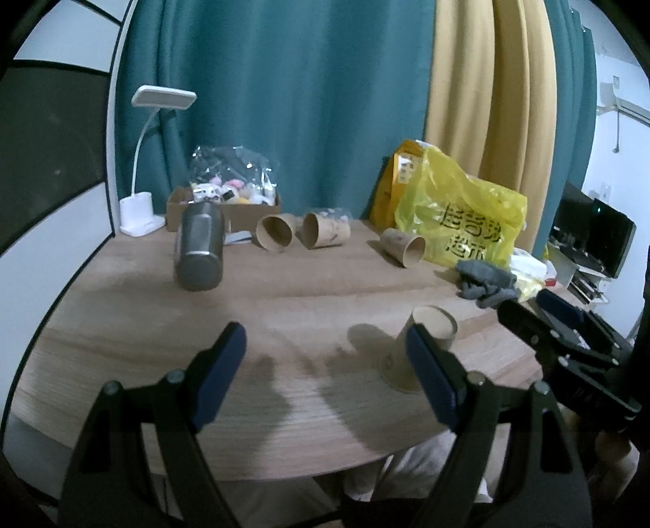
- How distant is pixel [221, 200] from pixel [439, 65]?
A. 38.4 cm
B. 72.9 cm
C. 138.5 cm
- B. 72.9 cm
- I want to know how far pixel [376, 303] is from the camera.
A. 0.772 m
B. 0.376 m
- B. 0.376 m
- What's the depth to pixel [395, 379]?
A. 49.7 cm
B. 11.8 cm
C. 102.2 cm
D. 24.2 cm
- D. 24.2 cm
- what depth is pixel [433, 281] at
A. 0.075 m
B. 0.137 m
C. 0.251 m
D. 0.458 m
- D. 0.458 m
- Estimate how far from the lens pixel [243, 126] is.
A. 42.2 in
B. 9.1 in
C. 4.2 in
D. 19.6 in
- D. 19.6 in
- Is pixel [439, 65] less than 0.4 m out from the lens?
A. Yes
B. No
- B. No
